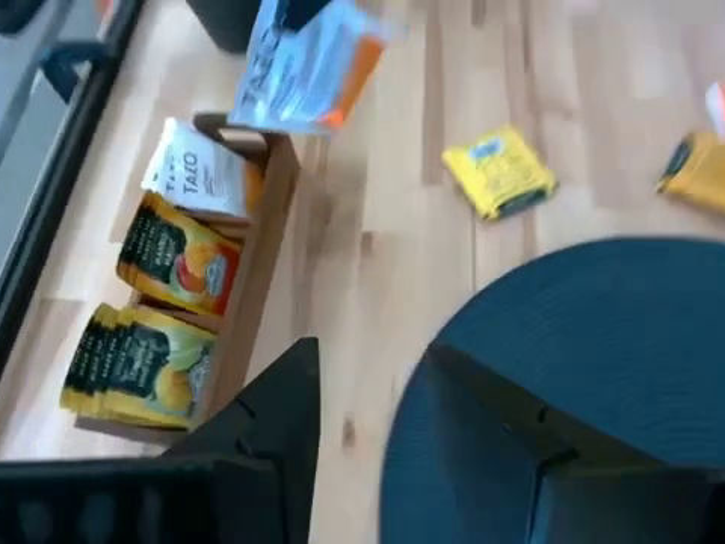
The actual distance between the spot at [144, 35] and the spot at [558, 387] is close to fifty-three centimetres.
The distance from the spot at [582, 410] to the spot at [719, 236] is seventeen centimetres.
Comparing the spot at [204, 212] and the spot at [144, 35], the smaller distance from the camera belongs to the spot at [204, 212].
